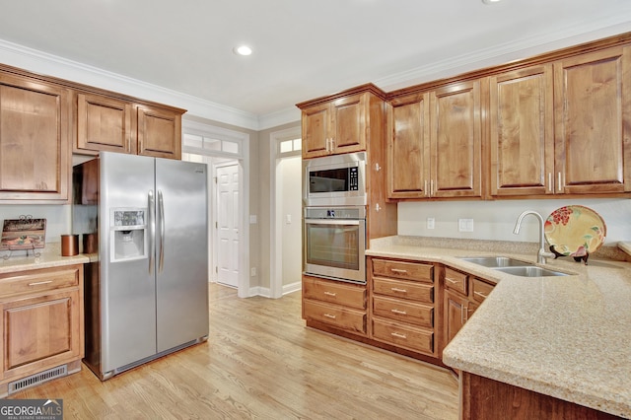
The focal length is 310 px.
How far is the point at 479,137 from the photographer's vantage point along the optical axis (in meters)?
2.63

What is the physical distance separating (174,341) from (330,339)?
145 centimetres

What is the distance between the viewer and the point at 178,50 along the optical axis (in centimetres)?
278

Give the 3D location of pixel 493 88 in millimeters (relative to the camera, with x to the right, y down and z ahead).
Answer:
(1444, -988, 2551)

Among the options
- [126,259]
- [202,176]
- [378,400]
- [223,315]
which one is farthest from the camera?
[223,315]

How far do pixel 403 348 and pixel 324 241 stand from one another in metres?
1.21

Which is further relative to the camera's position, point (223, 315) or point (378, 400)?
point (223, 315)

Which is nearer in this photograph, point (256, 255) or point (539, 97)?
point (539, 97)

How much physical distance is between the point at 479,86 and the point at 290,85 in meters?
1.96

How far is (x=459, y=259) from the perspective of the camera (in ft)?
8.06

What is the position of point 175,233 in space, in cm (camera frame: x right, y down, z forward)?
(-125, 21, 281)

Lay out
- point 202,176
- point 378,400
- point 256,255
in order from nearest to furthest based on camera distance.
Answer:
point 378,400, point 202,176, point 256,255

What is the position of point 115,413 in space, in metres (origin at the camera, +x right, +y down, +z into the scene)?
(-1.28, 1.30, 2.01)

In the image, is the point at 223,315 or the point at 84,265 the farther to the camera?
the point at 223,315

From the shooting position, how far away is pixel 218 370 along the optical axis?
100 inches

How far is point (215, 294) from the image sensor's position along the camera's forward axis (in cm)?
482

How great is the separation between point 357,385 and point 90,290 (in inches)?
89.0

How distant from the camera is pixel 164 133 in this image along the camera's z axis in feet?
10.6

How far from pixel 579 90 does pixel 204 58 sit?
3.04 meters

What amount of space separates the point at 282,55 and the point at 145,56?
1.25 metres

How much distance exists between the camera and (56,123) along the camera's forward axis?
258cm

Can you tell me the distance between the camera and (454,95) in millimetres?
2748

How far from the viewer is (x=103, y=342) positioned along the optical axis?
94.7 inches
